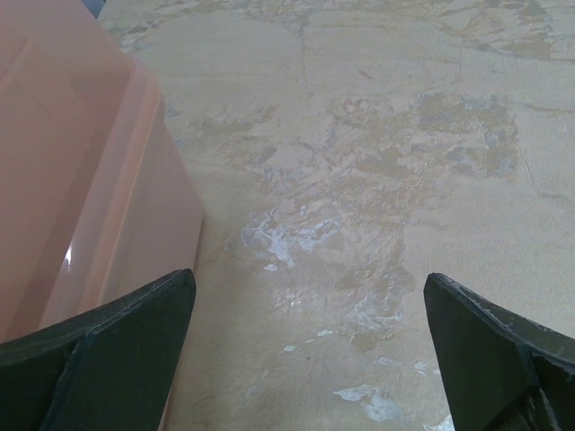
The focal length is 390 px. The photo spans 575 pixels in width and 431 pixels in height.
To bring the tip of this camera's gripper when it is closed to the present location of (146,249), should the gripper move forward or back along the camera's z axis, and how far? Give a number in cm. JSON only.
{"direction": "forward", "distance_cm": 3.4}

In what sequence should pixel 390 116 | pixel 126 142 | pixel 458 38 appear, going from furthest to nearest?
1. pixel 458 38
2. pixel 390 116
3. pixel 126 142

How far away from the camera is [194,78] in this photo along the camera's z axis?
1.178 feet

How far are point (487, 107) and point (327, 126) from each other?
0.414 feet

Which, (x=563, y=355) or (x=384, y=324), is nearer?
(x=563, y=355)

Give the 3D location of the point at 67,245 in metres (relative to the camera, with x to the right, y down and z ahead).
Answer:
(-0.074, 0.010, 0.140)

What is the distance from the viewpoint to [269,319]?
238mm

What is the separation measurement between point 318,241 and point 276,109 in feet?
0.417

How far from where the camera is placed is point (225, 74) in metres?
0.355

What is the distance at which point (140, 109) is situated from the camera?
17.4 centimetres

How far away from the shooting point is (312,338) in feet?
0.746

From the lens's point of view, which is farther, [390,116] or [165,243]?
[390,116]

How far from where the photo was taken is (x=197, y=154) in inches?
12.31

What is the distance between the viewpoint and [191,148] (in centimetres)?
31.7

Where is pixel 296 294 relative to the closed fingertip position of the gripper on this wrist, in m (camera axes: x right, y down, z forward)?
(-0.002, 0.024, 0.094)

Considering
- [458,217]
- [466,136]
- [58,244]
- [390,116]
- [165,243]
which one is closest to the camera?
[58,244]

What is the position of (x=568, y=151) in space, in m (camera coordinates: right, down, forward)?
(0.201, -0.046, 0.257)

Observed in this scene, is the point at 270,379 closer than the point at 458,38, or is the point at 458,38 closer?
the point at 270,379

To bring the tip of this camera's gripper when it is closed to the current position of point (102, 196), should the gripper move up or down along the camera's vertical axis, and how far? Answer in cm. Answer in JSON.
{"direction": "up", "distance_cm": 3.2}

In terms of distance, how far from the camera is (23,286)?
0.405 ft

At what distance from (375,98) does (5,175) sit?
0.259 metres

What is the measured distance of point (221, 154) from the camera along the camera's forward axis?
0.309 meters

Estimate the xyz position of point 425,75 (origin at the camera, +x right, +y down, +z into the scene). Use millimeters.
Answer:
(116, -117, 315)

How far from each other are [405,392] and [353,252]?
0.088m

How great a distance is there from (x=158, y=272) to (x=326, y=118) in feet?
0.594

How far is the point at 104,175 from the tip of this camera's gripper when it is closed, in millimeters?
87

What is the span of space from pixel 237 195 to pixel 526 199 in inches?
7.89
